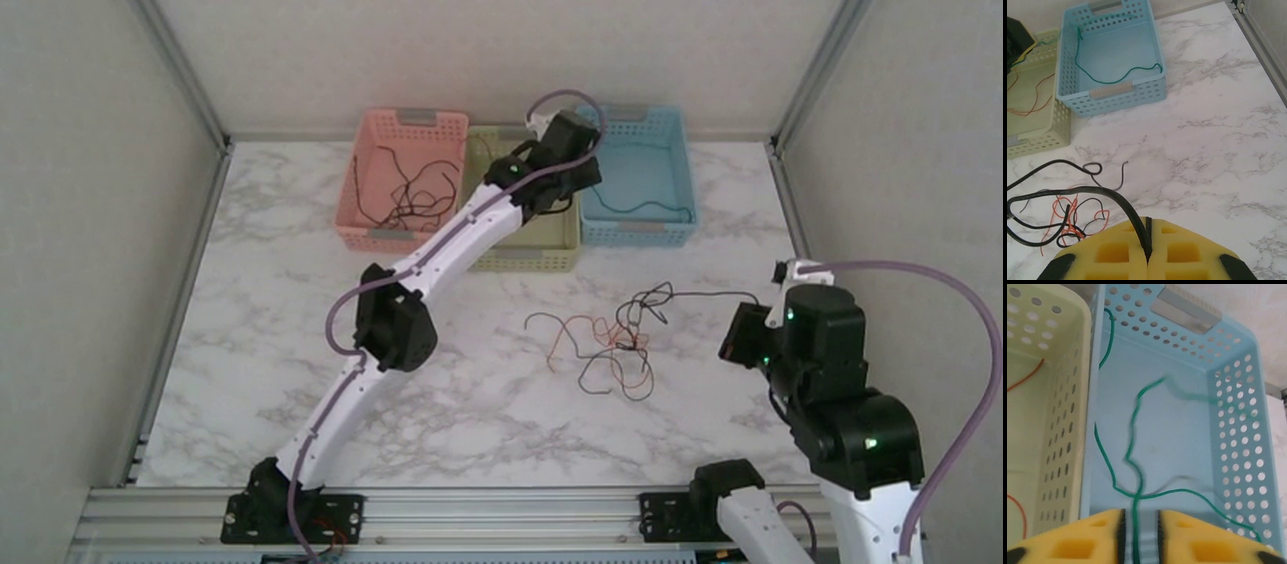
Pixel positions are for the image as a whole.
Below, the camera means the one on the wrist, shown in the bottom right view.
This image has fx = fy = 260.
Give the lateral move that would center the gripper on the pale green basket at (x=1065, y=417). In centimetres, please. Something like 6.0 centimetres left.
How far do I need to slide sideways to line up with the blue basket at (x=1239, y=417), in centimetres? My estimate is 11.8 centimetres right.
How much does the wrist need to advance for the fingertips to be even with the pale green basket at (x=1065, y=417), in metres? Estimated 0.113 metres.
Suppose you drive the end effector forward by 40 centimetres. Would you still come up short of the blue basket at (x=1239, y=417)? no
